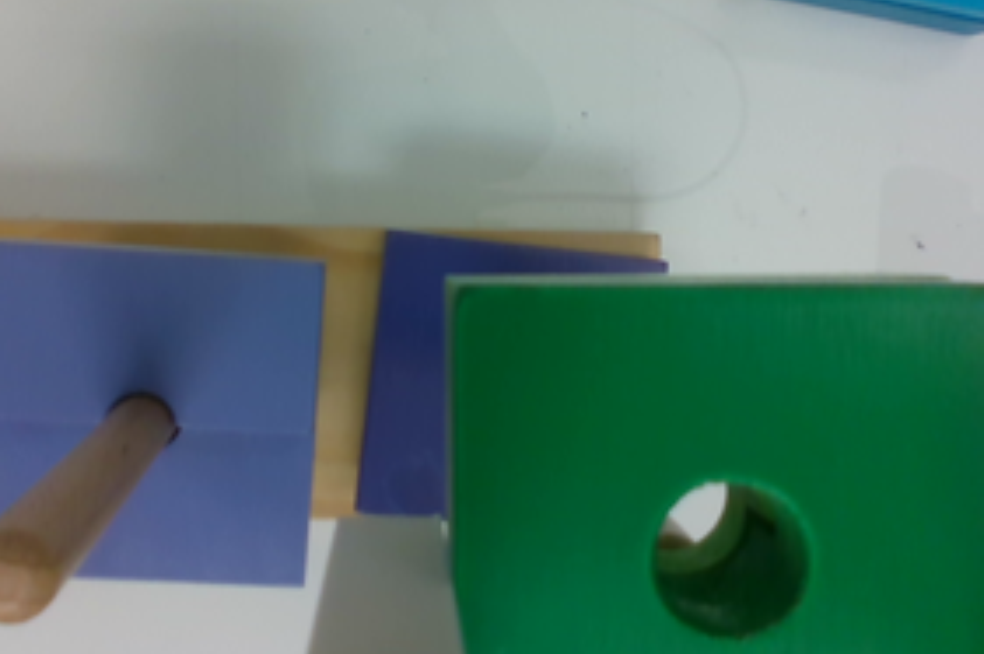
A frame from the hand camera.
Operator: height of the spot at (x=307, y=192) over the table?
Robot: 0.0 centimeters.
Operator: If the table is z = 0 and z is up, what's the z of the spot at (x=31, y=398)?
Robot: 9.2 centimeters.
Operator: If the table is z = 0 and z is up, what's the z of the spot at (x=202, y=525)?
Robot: 8.5 centimeters.
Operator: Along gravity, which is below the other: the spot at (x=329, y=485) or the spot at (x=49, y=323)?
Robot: The spot at (x=329, y=485).
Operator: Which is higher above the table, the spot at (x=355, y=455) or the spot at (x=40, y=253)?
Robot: The spot at (x=40, y=253).
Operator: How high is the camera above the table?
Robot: 33.3 centimeters.
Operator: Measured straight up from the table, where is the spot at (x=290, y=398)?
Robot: 9.1 centimeters.
